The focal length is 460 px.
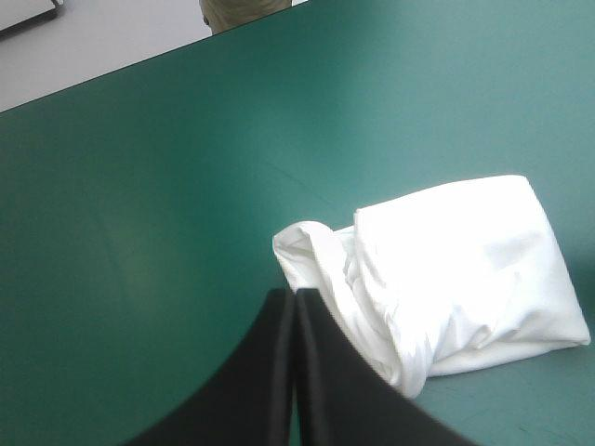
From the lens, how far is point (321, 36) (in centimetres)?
59.0

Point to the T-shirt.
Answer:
(446, 280)

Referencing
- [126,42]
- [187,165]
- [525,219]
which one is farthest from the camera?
[126,42]

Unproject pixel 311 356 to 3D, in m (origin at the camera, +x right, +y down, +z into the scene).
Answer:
(0.003, 0.029, 0.084)

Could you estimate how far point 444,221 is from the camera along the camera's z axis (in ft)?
1.29

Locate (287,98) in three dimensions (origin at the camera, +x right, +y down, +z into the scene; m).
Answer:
(-0.007, -0.122, 0.553)

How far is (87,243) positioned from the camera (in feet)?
1.67

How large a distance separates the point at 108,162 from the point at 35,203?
0.10m

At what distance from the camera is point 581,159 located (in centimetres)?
45.9

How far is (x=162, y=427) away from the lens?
2.44 inches

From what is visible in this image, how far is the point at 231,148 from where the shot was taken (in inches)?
21.06

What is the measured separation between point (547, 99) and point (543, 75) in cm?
3.3

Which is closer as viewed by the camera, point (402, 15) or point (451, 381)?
point (451, 381)

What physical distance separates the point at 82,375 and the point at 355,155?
35.1cm

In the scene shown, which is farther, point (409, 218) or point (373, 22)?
point (373, 22)

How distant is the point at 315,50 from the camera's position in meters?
0.58

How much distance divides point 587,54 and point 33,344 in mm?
660

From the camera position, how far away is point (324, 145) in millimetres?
515
